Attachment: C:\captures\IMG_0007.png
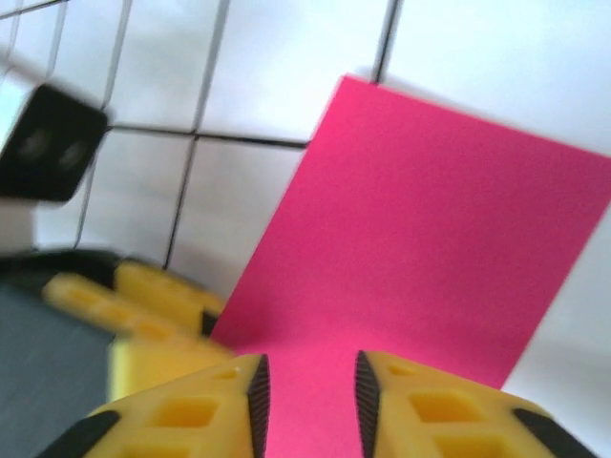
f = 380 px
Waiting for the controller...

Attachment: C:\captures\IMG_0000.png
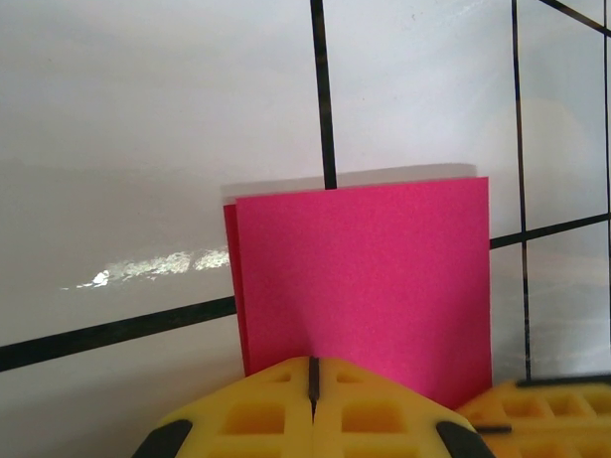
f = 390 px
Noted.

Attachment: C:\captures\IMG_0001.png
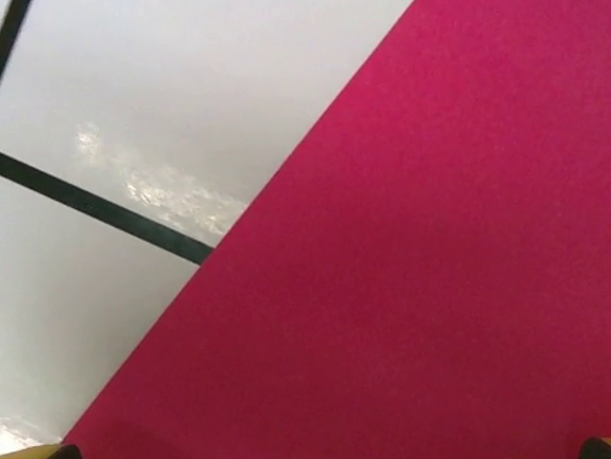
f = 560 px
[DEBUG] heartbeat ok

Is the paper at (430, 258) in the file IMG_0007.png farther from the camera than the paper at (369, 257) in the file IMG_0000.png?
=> yes
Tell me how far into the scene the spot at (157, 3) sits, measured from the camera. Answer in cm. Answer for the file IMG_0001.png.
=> 10.4
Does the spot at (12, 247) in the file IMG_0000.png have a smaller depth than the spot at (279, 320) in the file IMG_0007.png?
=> yes
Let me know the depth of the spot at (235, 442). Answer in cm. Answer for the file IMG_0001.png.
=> 10.1
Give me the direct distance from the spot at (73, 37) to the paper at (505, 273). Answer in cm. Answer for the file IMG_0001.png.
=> 8.9
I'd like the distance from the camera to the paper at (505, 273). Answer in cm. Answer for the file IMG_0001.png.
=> 9.8
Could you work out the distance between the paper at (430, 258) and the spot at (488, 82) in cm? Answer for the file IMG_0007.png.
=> 6.1
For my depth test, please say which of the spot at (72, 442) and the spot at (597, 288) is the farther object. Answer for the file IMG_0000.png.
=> spot at (597, 288)
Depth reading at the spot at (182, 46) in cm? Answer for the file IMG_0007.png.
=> 21.4
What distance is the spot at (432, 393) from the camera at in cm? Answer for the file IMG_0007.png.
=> 7.0
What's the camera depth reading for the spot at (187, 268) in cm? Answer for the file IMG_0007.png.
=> 19.4
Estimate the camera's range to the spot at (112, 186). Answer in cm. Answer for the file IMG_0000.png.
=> 7.1
